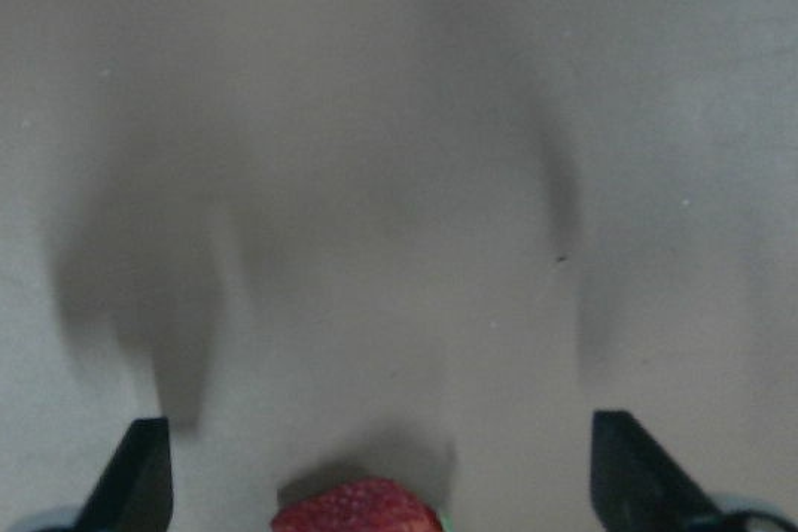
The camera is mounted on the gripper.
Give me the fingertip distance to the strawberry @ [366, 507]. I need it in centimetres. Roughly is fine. 2
